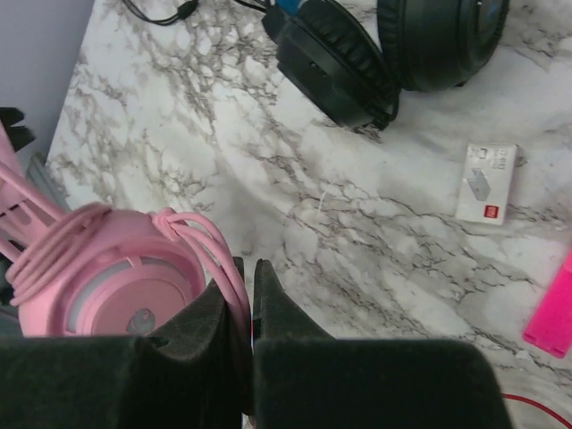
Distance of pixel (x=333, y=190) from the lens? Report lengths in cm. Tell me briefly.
Relative to the camera, pixel (x=333, y=190) sits at a depth of 35.9 cm.

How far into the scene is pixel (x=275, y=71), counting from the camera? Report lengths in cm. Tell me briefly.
From the lens, pixel (x=275, y=71) is about 39.7 cm away.

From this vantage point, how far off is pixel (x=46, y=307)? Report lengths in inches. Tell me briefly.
From where the picture was taken, pixel (x=46, y=307) is about 7.3 in away.

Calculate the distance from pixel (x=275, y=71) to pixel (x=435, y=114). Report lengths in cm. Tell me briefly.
The direct distance between pixel (x=275, y=71) and pixel (x=435, y=114) works out to 17.0 cm.

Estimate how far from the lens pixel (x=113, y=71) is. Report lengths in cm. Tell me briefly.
Pixel (x=113, y=71) lies at roughly 57.3 cm from the camera.

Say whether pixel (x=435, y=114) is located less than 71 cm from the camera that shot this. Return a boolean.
true

